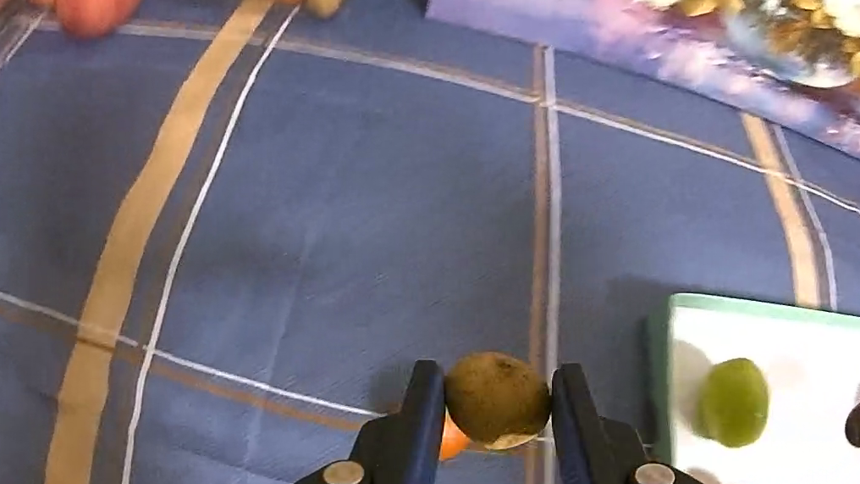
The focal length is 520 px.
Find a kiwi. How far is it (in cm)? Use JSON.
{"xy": [498, 399], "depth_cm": 11.6}
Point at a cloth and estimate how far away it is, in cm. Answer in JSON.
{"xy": [332, 186], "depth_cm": 27.9}
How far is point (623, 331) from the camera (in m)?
0.283
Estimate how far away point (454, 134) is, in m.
0.320
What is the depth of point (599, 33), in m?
0.385
